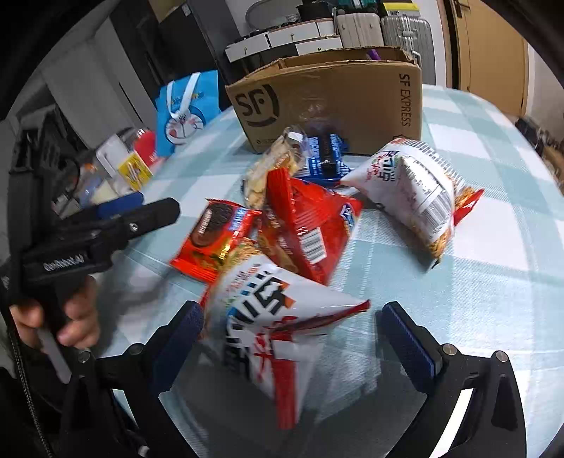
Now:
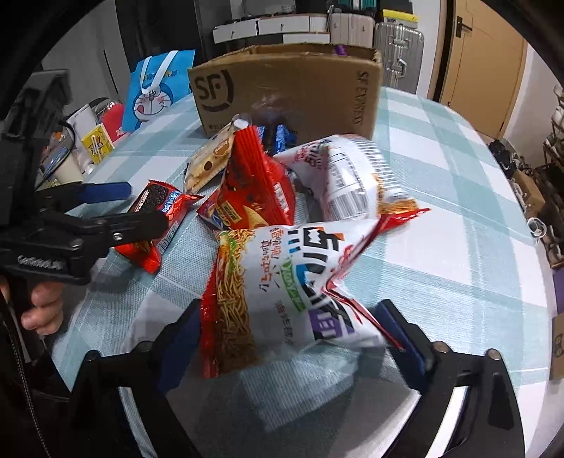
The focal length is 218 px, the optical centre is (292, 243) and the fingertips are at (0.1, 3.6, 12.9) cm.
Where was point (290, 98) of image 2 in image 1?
[336, 107]
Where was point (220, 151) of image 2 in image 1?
[282, 164]
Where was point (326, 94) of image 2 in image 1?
[373, 99]
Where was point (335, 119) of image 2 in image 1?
[384, 123]
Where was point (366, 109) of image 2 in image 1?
[413, 110]
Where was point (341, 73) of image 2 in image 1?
[383, 78]
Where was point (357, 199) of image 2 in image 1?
[444, 201]
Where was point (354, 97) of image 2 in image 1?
[399, 99]
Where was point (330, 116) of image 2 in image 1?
[379, 121]
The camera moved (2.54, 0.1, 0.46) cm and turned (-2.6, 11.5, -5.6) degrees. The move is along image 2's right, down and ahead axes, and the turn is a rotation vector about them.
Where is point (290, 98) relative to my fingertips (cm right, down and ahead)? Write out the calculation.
In image 1: (336, 107)
Lens distortion: too large to triangulate
Depth by eye ≈ 18.6 cm
Right of the camera ≈ -0.2 cm
Down from the camera ≈ -14.9 cm
Offset = (right, down, depth) - fingertips = (-0.2, -14.9, 18.6) - (0.1, 3.6, 12.9) = (-0.3, -18.5, 5.7) cm
Is that point where the fingertips would close? no
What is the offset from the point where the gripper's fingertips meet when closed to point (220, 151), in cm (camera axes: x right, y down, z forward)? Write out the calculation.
In image 1: (282, 164)
Lens distortion: too large to triangulate
Depth by eye ≈ 17.4 cm
Right of the camera ≈ -6.4 cm
Down from the camera ≈ -8.3 cm
Offset = (right, down, depth) - fingertips = (-6.4, -8.3, 17.4) - (0.1, 3.6, 12.9) = (-6.5, -11.9, 4.5) cm
Is that point where the fingertips would close? no
